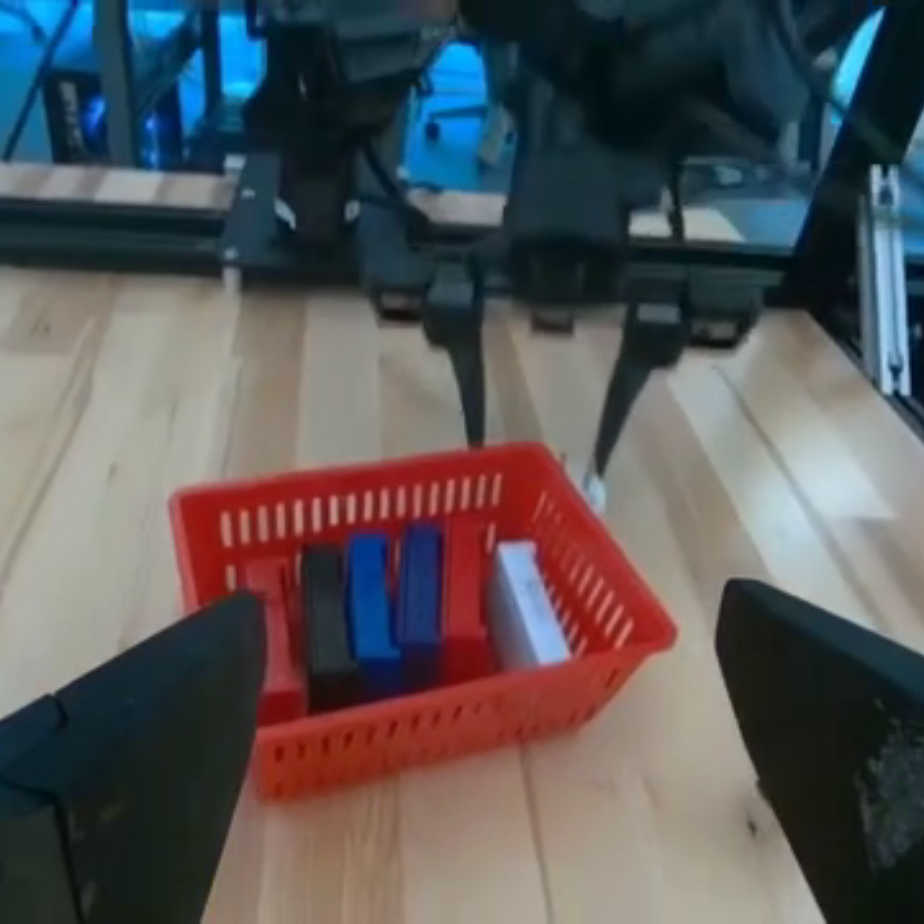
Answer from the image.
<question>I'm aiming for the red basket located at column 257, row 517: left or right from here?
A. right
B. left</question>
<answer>B</answer>
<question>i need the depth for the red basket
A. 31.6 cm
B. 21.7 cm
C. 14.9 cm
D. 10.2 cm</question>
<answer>A</answer>
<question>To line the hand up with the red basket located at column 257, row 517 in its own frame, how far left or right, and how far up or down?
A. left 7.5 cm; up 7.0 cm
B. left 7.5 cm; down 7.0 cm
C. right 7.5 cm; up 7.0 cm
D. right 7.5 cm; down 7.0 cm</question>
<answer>B</answer>
